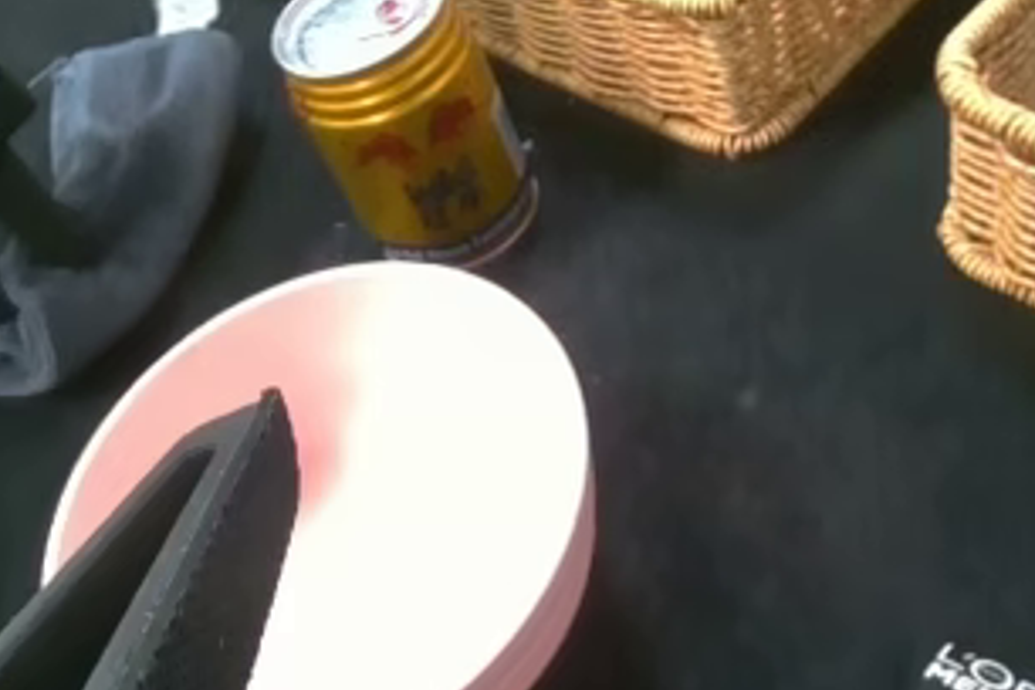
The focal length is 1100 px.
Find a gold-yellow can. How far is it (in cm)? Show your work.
Location: (397, 99)
Edge pixels: (325, 158), (493, 71)
Size in the image = sqrt((493 - 325)**2 + (158 - 71)**2) = 189 px
True size ~ 6.3 cm
Depth = focal length * true size / size in the image = 1100 * 6.3 / 189 = 36.7 cm
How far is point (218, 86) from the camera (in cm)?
47.5
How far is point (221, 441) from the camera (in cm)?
11.3
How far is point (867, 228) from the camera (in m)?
0.37
